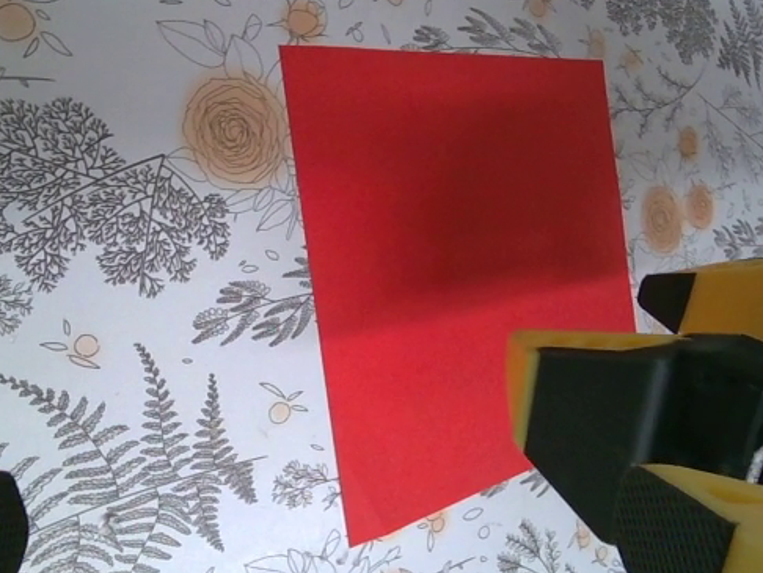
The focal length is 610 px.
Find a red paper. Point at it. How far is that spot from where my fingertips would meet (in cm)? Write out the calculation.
Where the fingertips would meet: pixel (318, 496), depth ≈ 9.4 cm
Red paper: pixel (460, 186), depth ≈ 27.3 cm
Ahead = object depth - fingertip depth = 27.3 - 9.4 = 17.9 cm
Right of the fingertips ≈ 6.7 cm
Down from the fingertips ≈ -7.3 cm
Total distance = √(ahead² + right² + down²) = √(17.9² + 6.7² + (-7.3)²) = 20.5 cm
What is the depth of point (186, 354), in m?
0.210
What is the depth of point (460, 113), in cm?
27.5
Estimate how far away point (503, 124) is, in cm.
28.7
